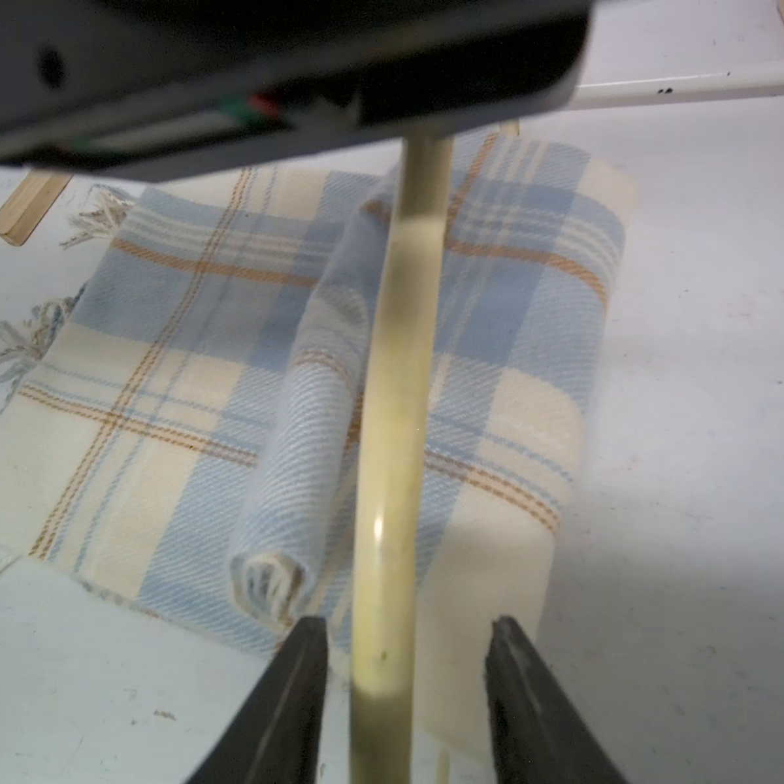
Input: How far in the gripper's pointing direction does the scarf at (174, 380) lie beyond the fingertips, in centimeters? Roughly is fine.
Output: 15 cm.
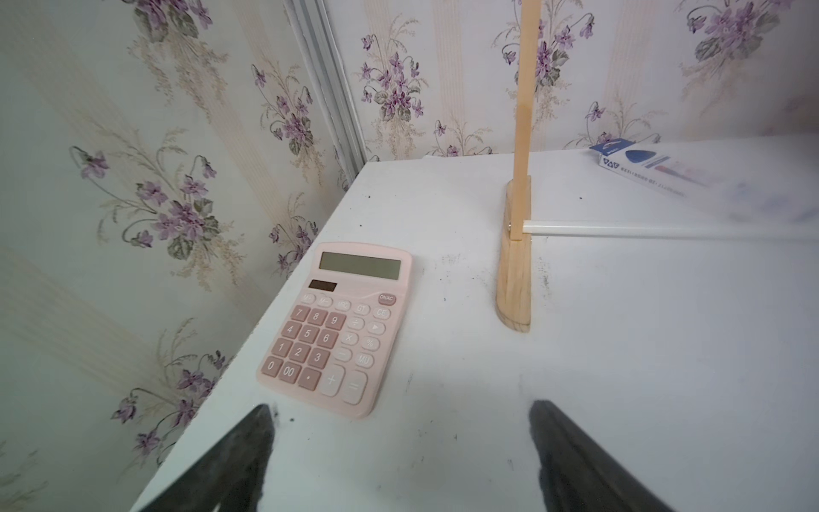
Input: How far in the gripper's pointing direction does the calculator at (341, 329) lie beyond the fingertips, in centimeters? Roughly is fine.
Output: 15 cm.
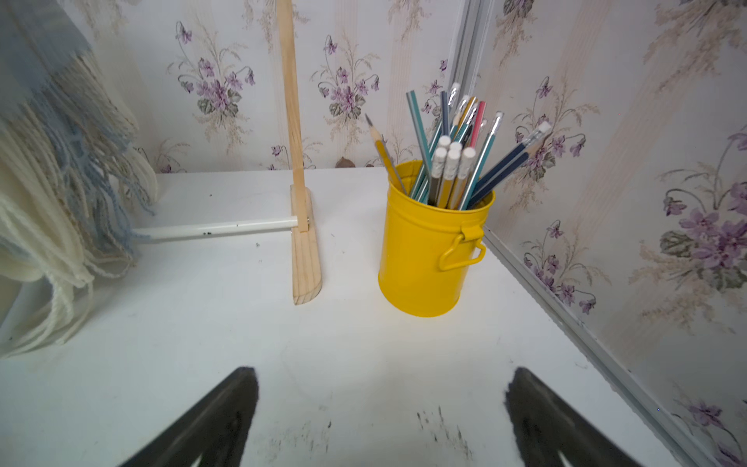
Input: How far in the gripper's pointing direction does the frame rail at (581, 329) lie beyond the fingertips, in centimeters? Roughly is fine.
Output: 18 cm.
